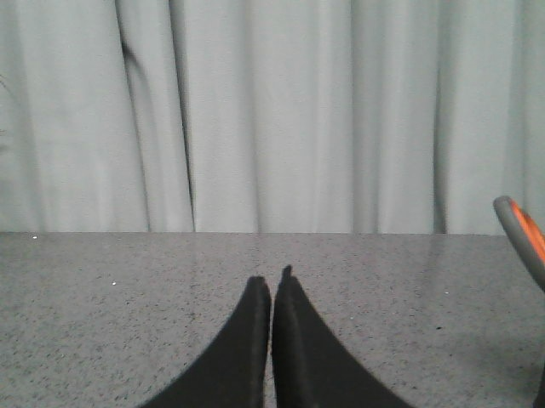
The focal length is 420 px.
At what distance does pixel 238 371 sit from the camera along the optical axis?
0.230 ft

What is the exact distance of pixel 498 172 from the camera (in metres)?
0.670

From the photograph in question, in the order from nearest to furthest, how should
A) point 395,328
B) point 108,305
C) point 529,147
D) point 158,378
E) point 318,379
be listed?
point 318,379
point 158,378
point 395,328
point 108,305
point 529,147

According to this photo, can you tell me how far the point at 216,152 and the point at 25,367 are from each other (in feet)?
1.210

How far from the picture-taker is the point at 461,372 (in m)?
0.368

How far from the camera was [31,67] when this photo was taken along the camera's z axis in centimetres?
62.0

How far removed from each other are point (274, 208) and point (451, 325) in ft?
1.099

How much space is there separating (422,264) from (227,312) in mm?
283

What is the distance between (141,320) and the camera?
436mm

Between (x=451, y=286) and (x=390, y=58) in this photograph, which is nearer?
(x=451, y=286)

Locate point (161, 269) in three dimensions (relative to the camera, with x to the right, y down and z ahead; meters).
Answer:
(-0.146, 0.108, 0.549)

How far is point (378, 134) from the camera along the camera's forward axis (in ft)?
2.177

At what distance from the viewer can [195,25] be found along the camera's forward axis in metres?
0.587

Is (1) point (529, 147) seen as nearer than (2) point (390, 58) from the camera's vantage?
No

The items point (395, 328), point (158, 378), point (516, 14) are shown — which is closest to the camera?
point (158, 378)

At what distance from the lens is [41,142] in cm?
65.6

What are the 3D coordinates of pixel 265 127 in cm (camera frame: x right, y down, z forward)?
(-1.3, -9.6, 66.9)

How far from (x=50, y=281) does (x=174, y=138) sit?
25.5 cm

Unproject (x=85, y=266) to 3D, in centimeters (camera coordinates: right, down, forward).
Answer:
(-24.6, 10.4, 55.6)

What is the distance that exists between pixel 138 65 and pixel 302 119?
25.6cm

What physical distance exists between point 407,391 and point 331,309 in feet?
0.423

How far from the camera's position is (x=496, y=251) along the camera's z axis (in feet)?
2.065

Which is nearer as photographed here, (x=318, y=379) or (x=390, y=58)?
(x=318, y=379)
